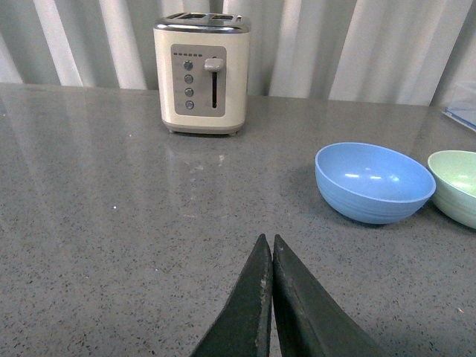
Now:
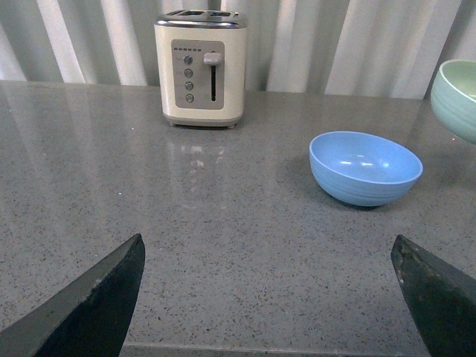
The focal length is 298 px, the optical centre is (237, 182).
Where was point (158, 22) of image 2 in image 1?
[158, 26]
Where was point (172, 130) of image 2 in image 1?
[172, 137]
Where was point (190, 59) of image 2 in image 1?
[191, 64]
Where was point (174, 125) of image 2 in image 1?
[173, 132]
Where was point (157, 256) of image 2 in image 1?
[152, 279]
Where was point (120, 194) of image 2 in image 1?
[114, 208]
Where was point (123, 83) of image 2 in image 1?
[121, 87]
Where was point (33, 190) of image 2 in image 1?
[23, 203]
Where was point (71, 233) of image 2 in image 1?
[61, 252]
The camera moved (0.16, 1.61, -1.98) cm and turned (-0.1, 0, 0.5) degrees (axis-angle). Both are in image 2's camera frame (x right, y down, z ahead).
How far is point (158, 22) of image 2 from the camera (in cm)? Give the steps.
Same point in image 1: (158, 26)
Lens distortion: small
Without the rotation = (158, 26) rotated by (0.1, 0, -0.5) degrees = (157, 26)
Parallax in y = 26 − 22 = 4 px, too small to triangulate
Estimated depth ≈ 45.8 cm
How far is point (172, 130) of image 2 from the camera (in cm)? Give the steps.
Same point in image 1: (172, 137)
Lens distortion: small
Without the rotation = (172, 137) rotated by (0.1, 0, -0.5) degrees = (172, 137)
Parallax in y = 137 − 130 = 7 px, too small to triangulate
Estimated depth ≈ 54.4 cm
